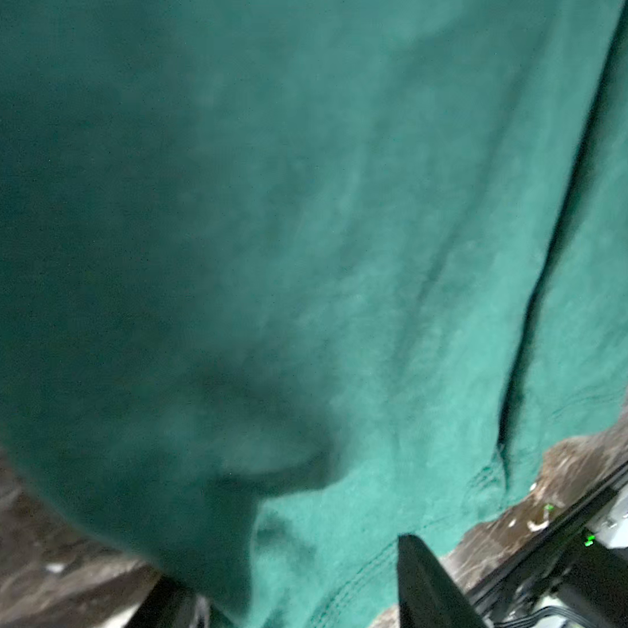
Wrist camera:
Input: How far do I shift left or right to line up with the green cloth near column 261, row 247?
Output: Left: 0.006 metres
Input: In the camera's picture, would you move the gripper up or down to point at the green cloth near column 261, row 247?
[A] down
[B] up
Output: B
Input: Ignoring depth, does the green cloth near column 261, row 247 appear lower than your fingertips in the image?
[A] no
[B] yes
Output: A
